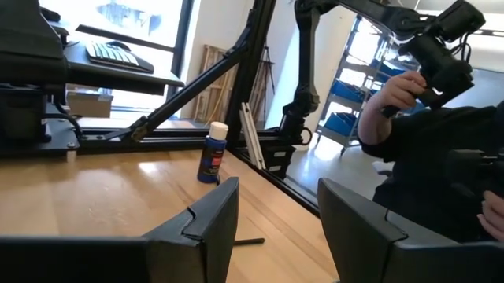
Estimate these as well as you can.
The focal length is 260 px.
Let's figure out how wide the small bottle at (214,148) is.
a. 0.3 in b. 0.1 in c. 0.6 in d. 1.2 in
d
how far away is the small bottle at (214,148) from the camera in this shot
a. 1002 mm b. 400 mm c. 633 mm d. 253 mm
b
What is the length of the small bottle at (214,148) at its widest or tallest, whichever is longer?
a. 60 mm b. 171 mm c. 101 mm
c
